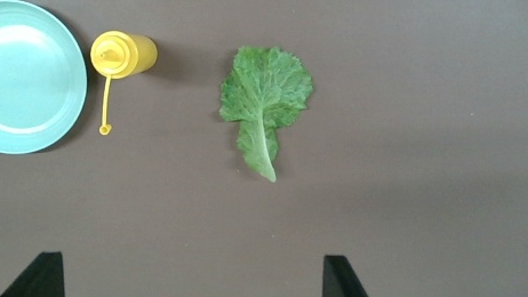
Q: If the mustard bottle near [124, 56] were dragged vertically to the bottom of the photo, would the bottom-right quarter contain it?
A: no
Q: From the viewpoint of someone looking back toward the camera, is the mustard bottle near [124, 56] left of the lettuce leaf near [263, 97]?
A: no
